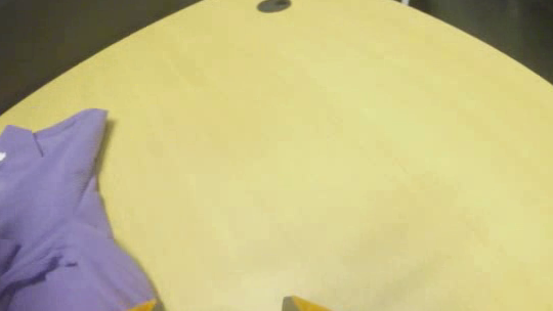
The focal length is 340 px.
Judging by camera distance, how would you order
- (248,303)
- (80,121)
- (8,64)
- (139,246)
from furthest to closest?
(8,64) → (80,121) → (139,246) → (248,303)

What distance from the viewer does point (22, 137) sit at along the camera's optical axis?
13.49 inches

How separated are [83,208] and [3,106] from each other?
407mm

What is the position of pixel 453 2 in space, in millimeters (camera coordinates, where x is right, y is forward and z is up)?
(409, 580, 372)

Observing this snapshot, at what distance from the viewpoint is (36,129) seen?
396 mm

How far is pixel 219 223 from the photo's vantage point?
0.256 meters

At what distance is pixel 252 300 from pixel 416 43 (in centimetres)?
35.8

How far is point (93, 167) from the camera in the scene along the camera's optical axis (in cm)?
30.4

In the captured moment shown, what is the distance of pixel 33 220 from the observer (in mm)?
258

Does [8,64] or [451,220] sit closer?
[451,220]

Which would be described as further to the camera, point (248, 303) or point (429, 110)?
point (429, 110)

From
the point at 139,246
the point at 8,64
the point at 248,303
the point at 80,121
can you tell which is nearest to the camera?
the point at 248,303

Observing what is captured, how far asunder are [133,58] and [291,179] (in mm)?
359

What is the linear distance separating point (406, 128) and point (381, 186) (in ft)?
0.234

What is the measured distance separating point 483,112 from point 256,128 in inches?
9.05

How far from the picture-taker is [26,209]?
0.272m

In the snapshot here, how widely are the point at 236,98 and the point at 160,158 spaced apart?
110 mm

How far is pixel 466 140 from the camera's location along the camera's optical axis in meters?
0.262

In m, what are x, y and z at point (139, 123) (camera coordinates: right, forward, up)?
(-0.157, 0.357, 0.043)

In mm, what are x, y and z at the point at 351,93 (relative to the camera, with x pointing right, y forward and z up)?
(78, 323, 70)

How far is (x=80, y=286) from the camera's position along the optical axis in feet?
0.721

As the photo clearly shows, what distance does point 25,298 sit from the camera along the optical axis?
0.703ft

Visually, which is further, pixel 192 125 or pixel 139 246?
pixel 192 125
